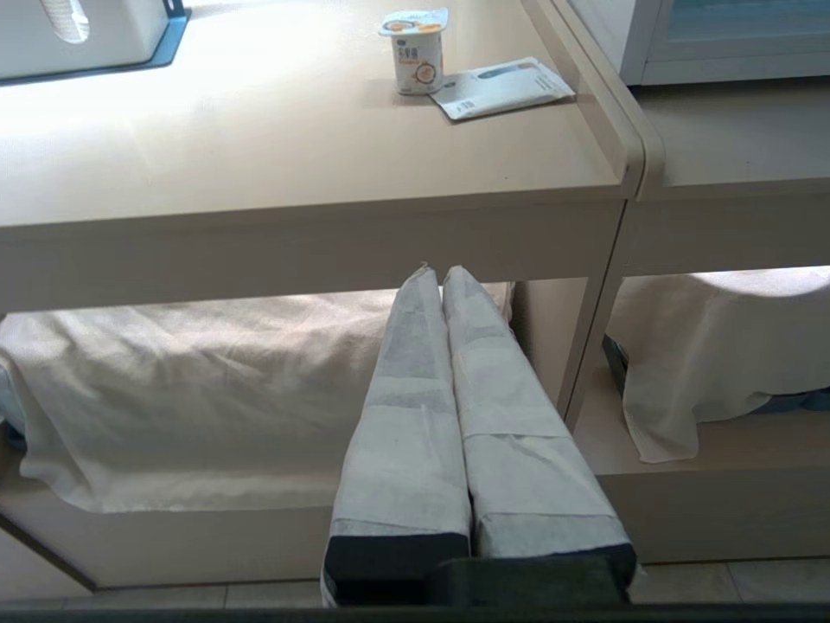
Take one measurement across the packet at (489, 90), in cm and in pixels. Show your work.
Physical size ≈ 12.2 cm
Edge pixels: (436, 102), (558, 75)
Size in the image = √((558 - 436)² + (102 - 75)²) = 125 px
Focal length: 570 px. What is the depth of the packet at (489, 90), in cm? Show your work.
Distance from the camera = focal length × physical size / size in the image = 570 × 12.2 / 125 = 55.6 cm
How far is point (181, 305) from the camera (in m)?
0.801
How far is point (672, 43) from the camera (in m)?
0.482
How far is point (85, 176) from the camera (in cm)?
48.9
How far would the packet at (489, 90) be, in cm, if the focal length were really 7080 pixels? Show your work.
Distance from the camera = focal length × physical size / size in the image = 7080 × 12.2 / 125 = 691.0 cm
